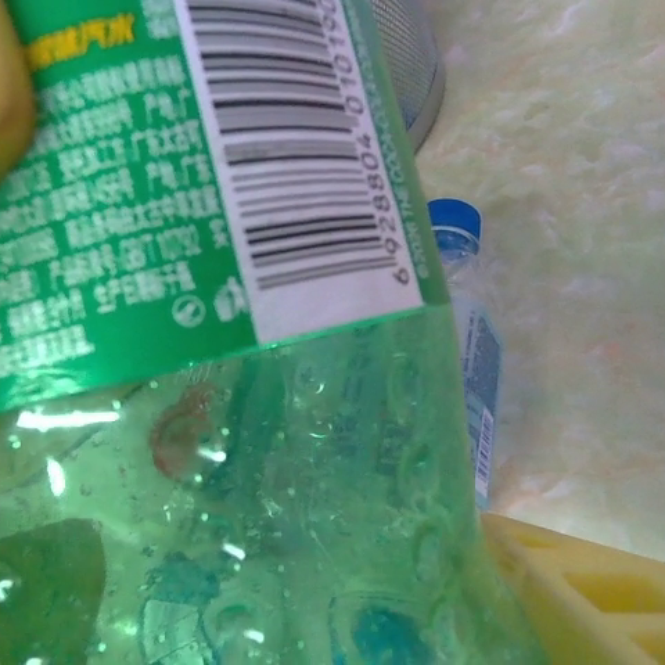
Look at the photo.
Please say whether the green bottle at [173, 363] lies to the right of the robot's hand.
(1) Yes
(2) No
2

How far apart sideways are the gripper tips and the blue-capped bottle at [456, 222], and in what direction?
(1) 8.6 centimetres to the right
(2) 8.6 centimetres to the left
1

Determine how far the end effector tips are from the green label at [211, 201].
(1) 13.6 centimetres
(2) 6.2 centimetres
2

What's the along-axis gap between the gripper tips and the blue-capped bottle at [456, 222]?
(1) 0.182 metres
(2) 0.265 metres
1

